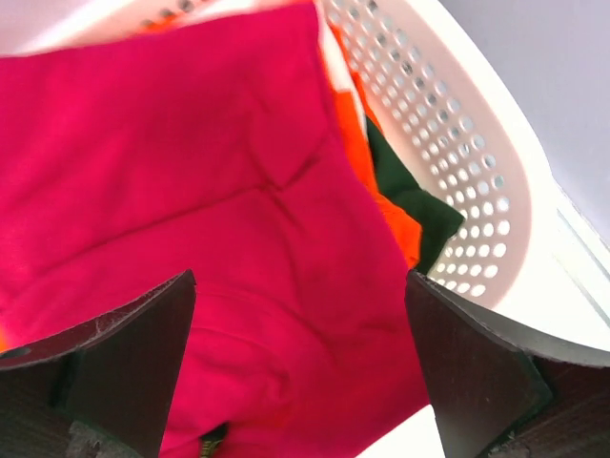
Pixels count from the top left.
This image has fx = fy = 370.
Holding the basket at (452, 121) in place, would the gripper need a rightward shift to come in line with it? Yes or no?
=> yes
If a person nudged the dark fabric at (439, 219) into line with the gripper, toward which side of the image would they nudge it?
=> left
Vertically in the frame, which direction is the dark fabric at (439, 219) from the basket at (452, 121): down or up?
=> down
